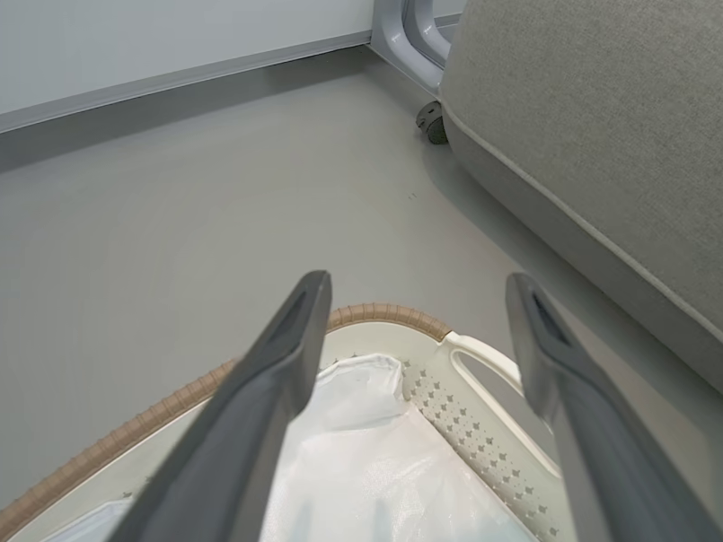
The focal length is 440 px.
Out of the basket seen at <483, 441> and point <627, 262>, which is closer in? the basket seen at <483, 441>
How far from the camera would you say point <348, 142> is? about 60.6 cm
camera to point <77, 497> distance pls about 21.9 cm
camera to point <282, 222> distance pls about 50.6 cm
